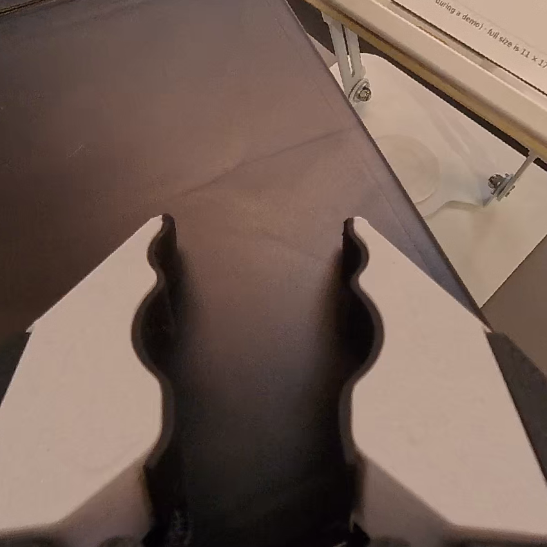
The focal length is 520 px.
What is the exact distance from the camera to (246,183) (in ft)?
0.55

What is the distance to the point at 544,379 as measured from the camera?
8.5cm

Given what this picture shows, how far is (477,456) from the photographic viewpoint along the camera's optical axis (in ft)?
0.24

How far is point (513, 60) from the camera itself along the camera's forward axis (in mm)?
239

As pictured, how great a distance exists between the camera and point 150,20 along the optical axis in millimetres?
196

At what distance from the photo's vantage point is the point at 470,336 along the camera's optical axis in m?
0.09

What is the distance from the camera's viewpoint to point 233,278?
155 mm

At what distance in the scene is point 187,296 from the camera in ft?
0.50

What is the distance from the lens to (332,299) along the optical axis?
6.03 inches

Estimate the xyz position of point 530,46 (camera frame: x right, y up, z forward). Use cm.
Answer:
(11.4, 10.2, 23.5)
